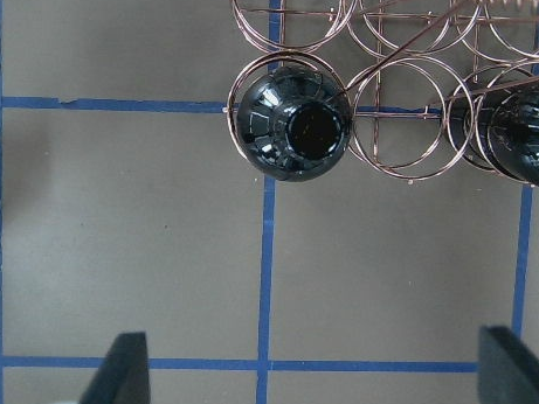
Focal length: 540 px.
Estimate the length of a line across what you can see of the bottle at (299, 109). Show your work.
True span ≈ 6.9 cm
Edges: (272, 177), (314, 72)
Span in the image = sqrt((314 - 272)^2 + (177 - 72)^2) = 113 px
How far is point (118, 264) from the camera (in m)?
0.49
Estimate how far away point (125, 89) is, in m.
0.48
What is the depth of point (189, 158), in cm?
48.6
